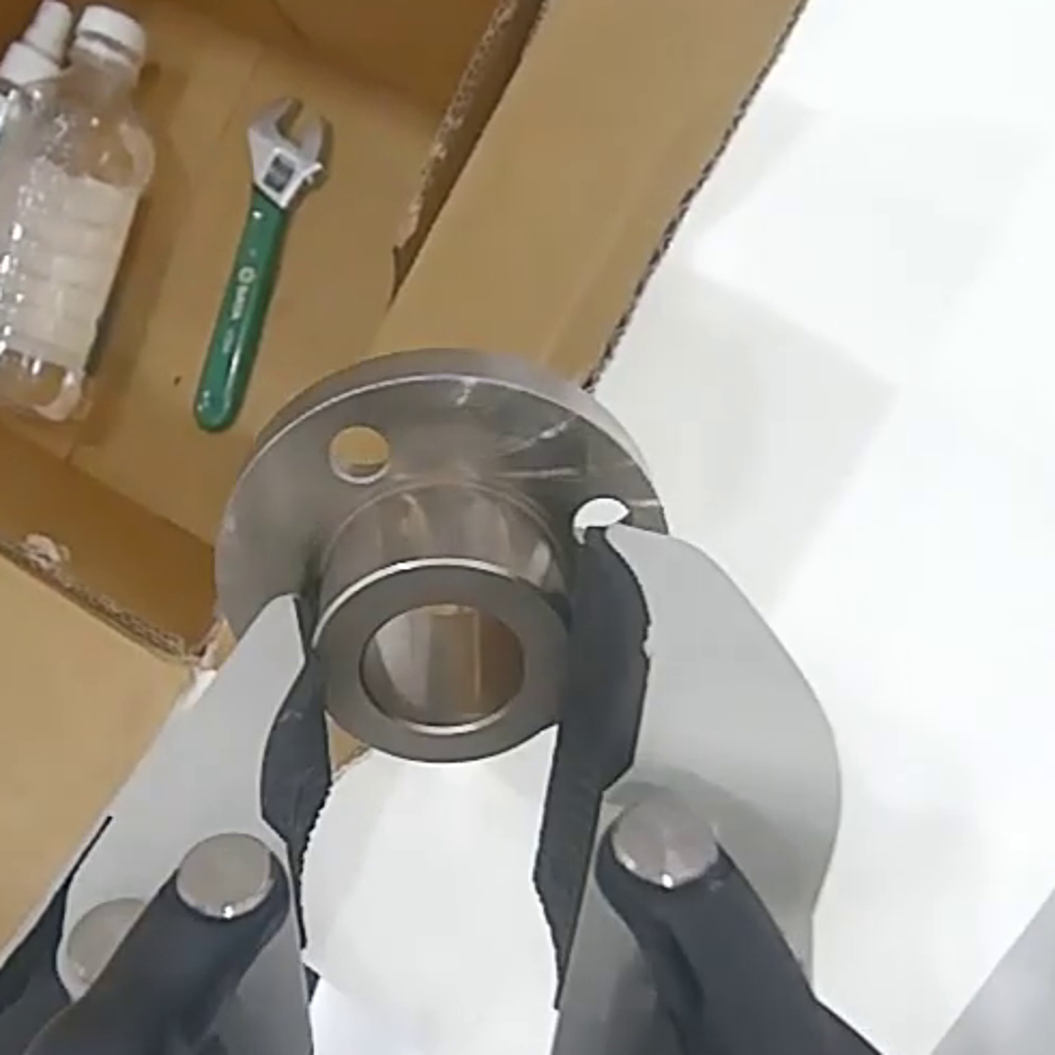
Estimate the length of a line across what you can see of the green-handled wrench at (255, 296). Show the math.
Actual size ≈ 15.4 cm
Edges: (229, 426), (295, 99)
Size in pixels = sqrt((295 - 229)^2 + (426 - 99)^2) = 334 px
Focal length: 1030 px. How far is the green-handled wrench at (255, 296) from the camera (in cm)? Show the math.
Depth = focal length * actual size / size in pixels = 1030 * 15.4 / 334 = 47.5 cm
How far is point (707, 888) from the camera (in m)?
0.084
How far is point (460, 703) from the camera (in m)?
0.137
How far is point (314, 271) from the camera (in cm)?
46.7
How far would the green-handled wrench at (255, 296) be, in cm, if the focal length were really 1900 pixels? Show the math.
Depth = focal length * actual size / size in pixels = 1900 * 15.4 / 334 = 87.6 cm
